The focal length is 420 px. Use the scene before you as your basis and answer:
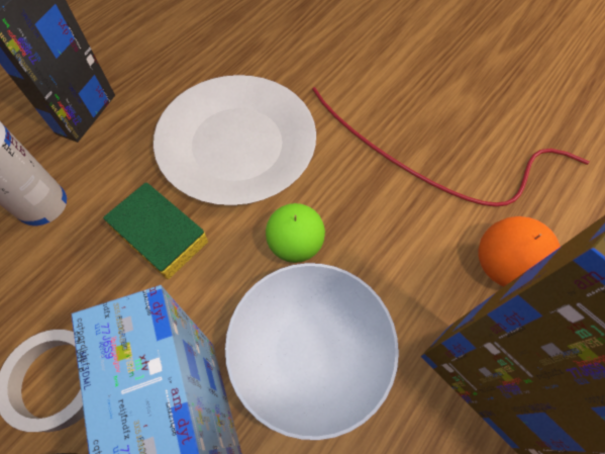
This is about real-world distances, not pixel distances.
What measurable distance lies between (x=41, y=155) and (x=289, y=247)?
1.249 ft

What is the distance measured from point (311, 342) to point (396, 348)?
9.5 centimetres

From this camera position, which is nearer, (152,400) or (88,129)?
(152,400)

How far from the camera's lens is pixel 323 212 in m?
0.543

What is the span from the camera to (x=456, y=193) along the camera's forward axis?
1.814 ft

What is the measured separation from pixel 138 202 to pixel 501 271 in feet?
1.397

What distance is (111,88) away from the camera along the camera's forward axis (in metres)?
0.611

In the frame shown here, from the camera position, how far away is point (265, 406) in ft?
1.347

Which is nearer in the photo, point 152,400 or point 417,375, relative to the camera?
point 152,400

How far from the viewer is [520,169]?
22.80 inches

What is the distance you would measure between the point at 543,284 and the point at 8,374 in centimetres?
48.9

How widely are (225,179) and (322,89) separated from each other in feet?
0.699

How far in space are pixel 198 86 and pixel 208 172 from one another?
14.0 centimetres

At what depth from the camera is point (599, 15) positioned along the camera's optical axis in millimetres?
727

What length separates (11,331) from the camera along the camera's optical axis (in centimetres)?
46.7

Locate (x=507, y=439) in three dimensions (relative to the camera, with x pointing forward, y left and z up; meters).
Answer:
(0.418, -0.206, -0.213)

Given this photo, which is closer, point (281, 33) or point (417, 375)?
point (417, 375)

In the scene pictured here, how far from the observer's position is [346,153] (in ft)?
1.922

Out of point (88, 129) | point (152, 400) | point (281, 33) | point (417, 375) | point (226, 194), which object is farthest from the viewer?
point (281, 33)

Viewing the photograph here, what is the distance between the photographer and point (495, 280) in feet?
1.558

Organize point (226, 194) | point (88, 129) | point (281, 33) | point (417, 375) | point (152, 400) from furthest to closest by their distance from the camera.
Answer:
point (281, 33) → point (88, 129) → point (226, 194) → point (417, 375) → point (152, 400)

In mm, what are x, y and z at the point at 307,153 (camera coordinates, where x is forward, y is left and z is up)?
(561, -7, 99)

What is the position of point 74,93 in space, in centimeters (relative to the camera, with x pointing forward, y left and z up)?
(54.8, 29.8, 17.4)
